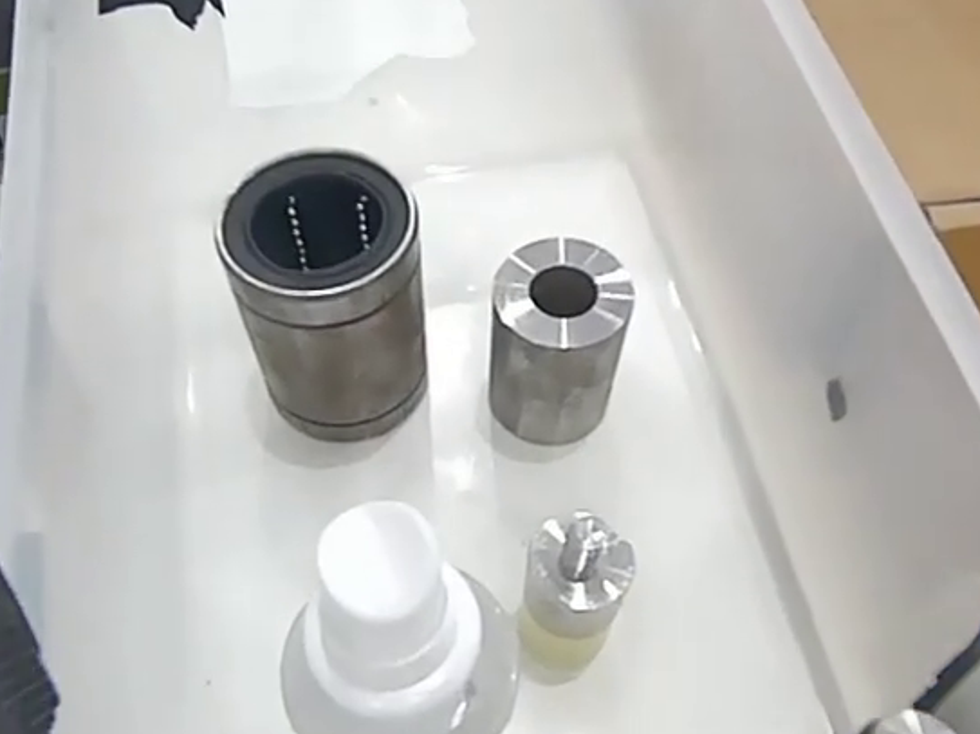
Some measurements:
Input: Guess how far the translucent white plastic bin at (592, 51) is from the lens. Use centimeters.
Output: 28.1 centimeters
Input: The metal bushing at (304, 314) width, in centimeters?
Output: 4.6 centimeters
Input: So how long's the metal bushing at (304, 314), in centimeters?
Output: 7.9 centimeters
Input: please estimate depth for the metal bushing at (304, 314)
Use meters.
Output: 0.209 meters
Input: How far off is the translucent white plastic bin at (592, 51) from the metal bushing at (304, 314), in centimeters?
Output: 14.9 centimeters
